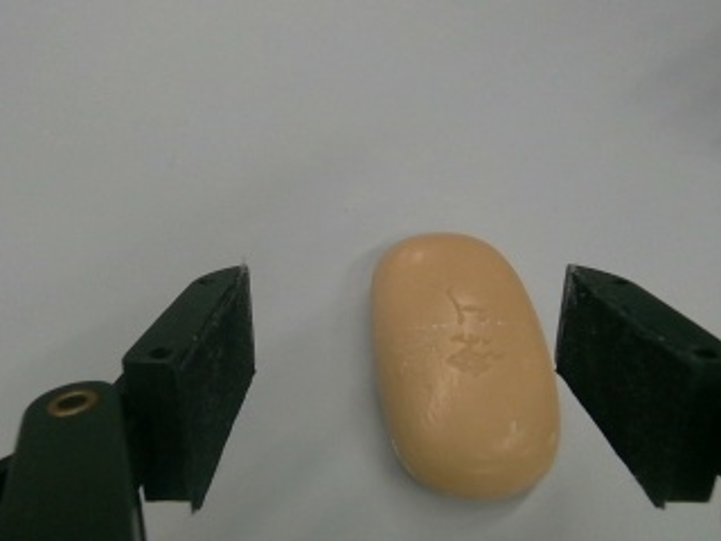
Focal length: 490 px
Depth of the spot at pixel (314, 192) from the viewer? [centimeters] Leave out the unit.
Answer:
21.4
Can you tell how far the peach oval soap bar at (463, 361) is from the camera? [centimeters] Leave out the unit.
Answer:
15.1
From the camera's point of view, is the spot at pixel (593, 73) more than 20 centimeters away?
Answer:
yep
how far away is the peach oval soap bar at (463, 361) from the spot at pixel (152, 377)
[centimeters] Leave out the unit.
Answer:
10.4
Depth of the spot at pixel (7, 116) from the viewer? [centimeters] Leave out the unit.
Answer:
22.3
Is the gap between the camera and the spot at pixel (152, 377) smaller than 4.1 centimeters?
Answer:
nope
